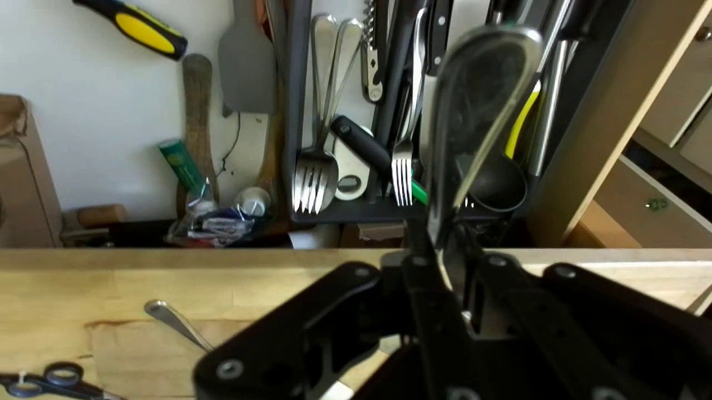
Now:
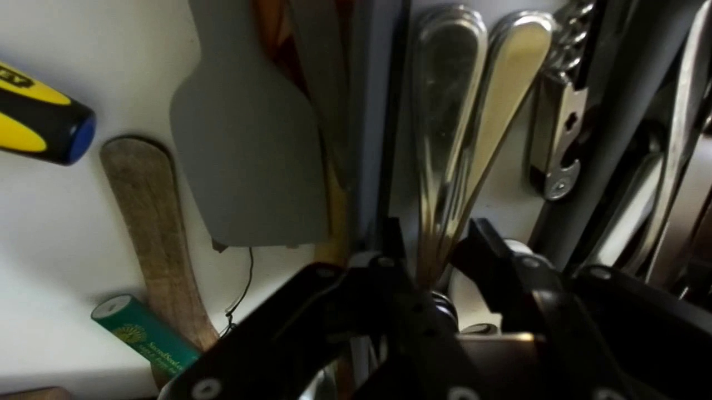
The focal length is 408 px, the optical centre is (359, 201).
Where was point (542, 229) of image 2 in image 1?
[375, 120]
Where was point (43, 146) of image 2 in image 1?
[173, 52]
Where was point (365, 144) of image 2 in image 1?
[293, 61]
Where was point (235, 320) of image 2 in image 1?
[226, 164]
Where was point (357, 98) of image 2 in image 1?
[290, 43]
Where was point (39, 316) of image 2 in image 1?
[125, 151]
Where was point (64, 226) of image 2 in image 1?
[155, 97]
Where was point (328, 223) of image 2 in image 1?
[277, 103]
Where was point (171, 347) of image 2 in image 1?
[194, 172]
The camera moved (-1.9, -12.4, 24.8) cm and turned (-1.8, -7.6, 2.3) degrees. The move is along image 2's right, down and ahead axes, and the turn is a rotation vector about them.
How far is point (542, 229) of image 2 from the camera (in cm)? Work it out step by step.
Match in image 1: (375, 120)
Lens distortion: small
With the camera's turn undone = (375, 120) rotated by (1.8, 7.6, -2.3) degrees = (426, 104)
Shift in y = 104 - 229 = -125 px
Pixels from centre = 104 - 201 = -97 px
Depth = (focal length * move down - pixels from centre * move ahead) / shift = (408 * (-12.4) - (-97) * 24.8) / (-125) = (-5059.2 - (-2405.6)) / (-125) = -2653.6 / (-125) = 21.2 cm
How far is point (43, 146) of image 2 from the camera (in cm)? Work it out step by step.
Match in image 1: (173, 52)
Lens distortion: small
With the camera's turn undone = (173, 52) rotated by (1.8, 7.6, -2.3) degrees = (228, 51)
Shift in x = 228 - 43 = 185 px
Pixels from centre = 228 - 359 = -131 px
Depth = (focal length * move right - pixels from centre * move ahead) / shift = (408 * (-1.9) - (-131) * 24.8) / 185 = (-775.2 - (-3248.8)) / 185 = 2473.6 / 185 = 13.4 cm
